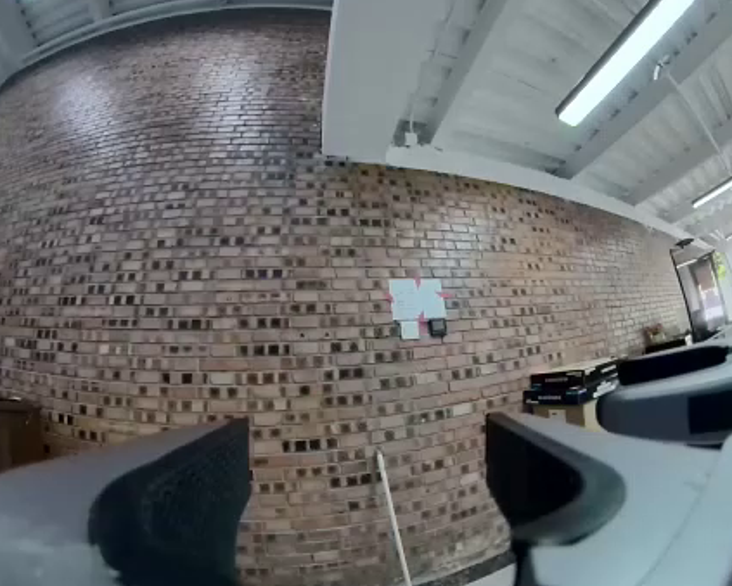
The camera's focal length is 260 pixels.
The distance from the camera to the point at (208, 287) is 1.1m.
From where the picture was taken, the point at (442, 322) is about 1.3m away.
Looking through the camera, the point at (578, 393) is about 1.0m away.
Of the point at (184, 235) and the point at (578, 339), nearest the camera position is the point at (184, 235).
The range from the camera to the point at (596, 178) is 2.2m.
The point at (475, 388) has a depth from the camera of 1.2m.
